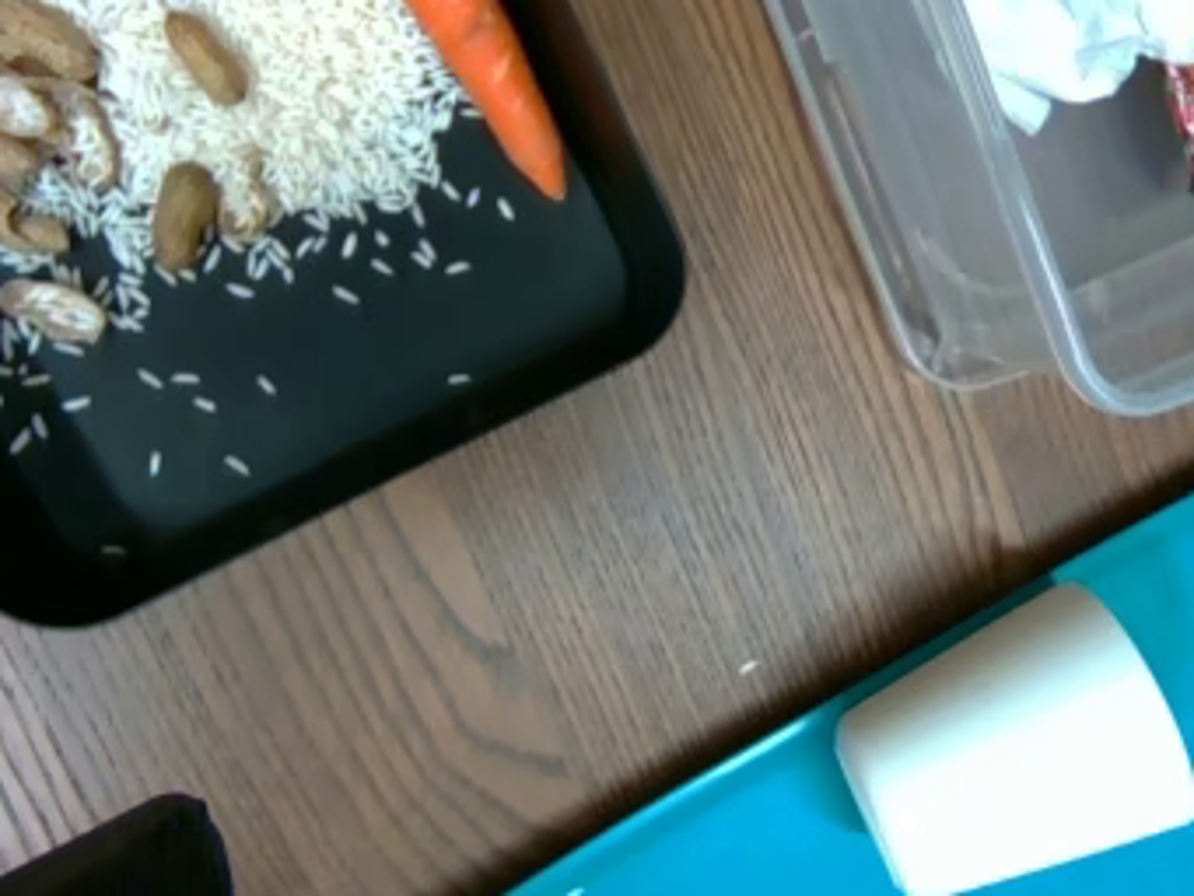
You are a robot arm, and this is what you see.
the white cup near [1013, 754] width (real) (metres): 0.090
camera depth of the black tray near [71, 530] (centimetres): 29.9
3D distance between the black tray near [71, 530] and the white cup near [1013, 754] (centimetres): 26.2
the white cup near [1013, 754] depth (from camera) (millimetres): 319
